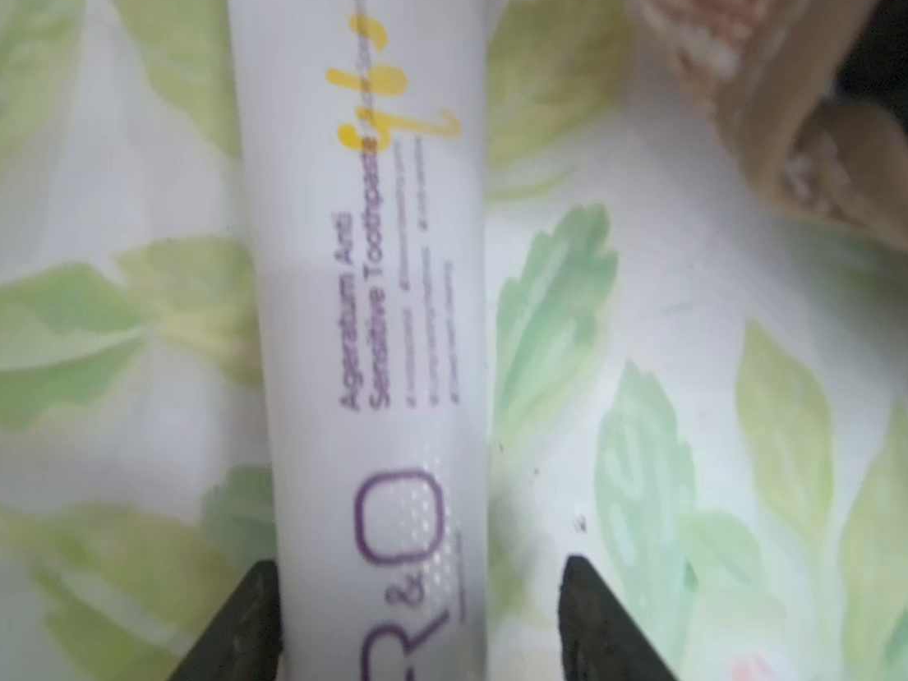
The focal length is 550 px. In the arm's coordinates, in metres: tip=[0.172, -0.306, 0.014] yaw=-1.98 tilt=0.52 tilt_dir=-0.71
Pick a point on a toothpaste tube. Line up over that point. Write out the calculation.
Toothpaste tube: at (364, 230)
Spot straight below the gripper: (433, 598)
Offset right in the image ≈ -0.013 m
Offset up in the image ≈ 0.057 m
Image right, in the arm's axes = (cos(yaw), sin(yaw)) = (cos(-1.98), sin(-1.98)) = (-0.398, -0.917)
Image up, in the arm's axes = (-sin(yaw), cos(yaw)) = (0.917, -0.398)
Move = offset right · image right + offset up · image up = -0.013 · (-0.398, -0.917) + 0.057 · (0.917, -0.398) = (0.057, -0.011) m
Target = tip + move = (0.172, -0.306) + (0.057, -0.011) = (0.229, -0.317) m
Distance to move = √(0.057² + (-0.011)²) = 0.058 m
Lined up already (within 0.02 m)? 0.058 ≥ 0.02, so no
